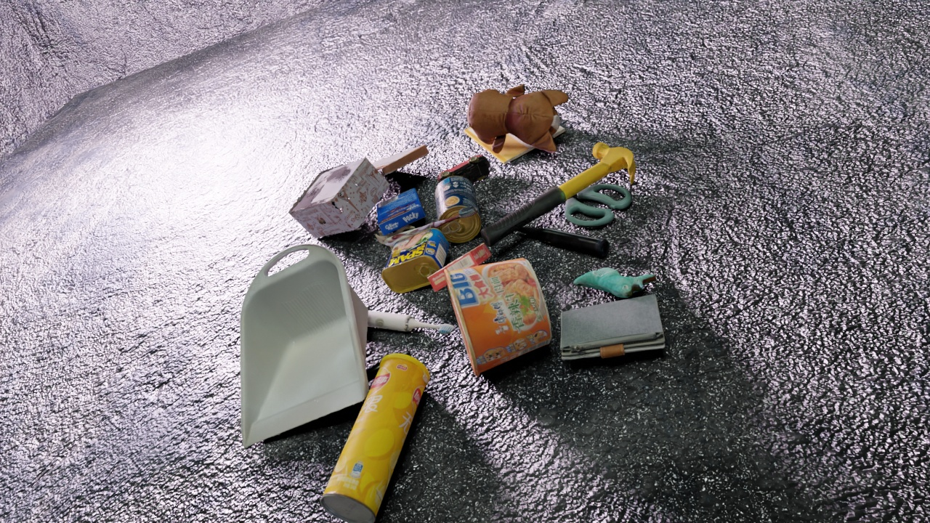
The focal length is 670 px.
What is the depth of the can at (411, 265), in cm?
111.5
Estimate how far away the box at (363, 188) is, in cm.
134.7
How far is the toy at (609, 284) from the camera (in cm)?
93.3
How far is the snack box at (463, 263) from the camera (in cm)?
101.8
